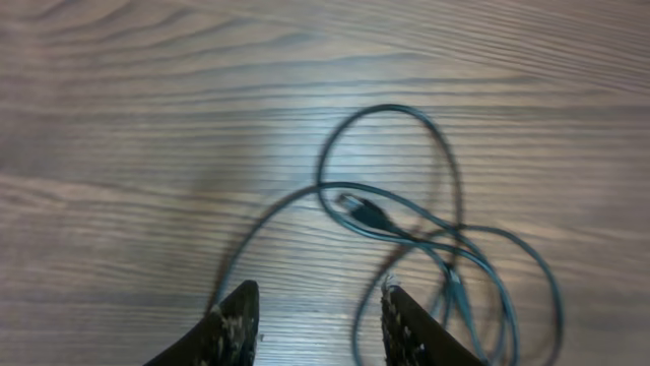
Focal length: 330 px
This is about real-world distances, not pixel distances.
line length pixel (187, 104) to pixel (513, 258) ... 0.284m
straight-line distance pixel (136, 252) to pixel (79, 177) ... 0.061m
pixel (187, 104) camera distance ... 0.225m
